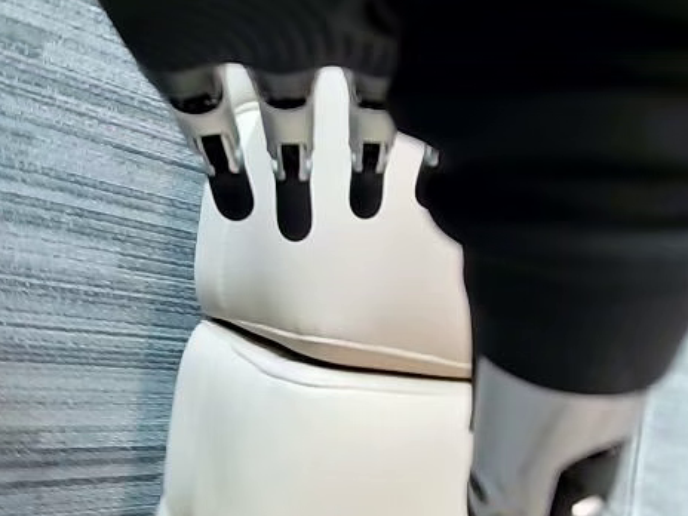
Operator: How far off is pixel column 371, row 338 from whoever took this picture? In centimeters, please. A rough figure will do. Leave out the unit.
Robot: 29
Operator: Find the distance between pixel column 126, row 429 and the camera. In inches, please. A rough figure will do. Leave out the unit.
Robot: 23
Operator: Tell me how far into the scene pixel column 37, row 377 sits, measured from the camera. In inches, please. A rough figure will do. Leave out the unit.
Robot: 21
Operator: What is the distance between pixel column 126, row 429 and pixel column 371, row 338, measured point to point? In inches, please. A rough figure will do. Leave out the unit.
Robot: 18
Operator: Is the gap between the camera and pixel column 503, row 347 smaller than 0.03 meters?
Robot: no
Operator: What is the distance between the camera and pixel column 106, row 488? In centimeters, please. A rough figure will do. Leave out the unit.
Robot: 56
